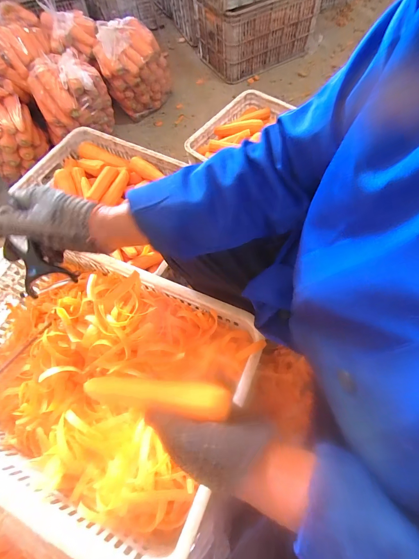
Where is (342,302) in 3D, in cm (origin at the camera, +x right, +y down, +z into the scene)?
(12.0, 2.0, 25.2)

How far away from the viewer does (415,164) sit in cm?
17.3

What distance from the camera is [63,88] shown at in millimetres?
1006

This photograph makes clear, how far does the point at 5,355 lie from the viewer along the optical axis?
0.72 meters

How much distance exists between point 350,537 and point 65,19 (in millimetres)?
1733

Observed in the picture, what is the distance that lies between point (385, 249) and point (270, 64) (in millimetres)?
1576

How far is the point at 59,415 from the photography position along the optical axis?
583 millimetres

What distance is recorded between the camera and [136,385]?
330 millimetres

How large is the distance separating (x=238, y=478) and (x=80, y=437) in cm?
39.3

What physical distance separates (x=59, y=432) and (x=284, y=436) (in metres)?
0.49

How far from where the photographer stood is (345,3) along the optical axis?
155.4 cm

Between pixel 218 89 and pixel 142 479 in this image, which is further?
pixel 218 89

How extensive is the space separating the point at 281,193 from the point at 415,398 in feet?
0.73

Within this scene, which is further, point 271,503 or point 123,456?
point 123,456

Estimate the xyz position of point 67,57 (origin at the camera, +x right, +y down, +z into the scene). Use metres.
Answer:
(-0.505, -0.792, 0.973)

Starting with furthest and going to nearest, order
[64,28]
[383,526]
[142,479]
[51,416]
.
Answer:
[64,28] > [51,416] > [142,479] > [383,526]

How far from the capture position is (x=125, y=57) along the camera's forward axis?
1.03 meters

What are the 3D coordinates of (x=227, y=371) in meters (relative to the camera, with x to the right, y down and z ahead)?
(0.035, 0.174, 0.549)

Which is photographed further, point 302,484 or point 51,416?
point 51,416

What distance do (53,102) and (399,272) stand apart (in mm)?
1270

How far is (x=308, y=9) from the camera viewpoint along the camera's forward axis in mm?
1199

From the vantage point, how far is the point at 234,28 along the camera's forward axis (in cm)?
116.3

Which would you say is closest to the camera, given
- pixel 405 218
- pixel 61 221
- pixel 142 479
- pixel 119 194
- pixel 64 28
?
pixel 405 218
